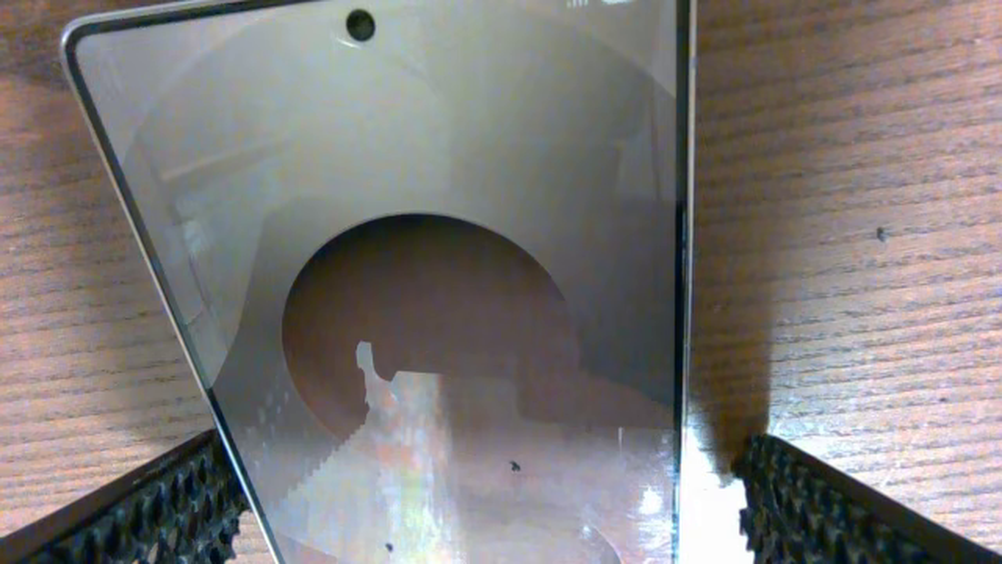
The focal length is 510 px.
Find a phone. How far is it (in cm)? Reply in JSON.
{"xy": [401, 163], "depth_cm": 6.7}
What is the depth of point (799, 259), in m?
0.080
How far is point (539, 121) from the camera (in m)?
0.065
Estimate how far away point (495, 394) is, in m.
0.083
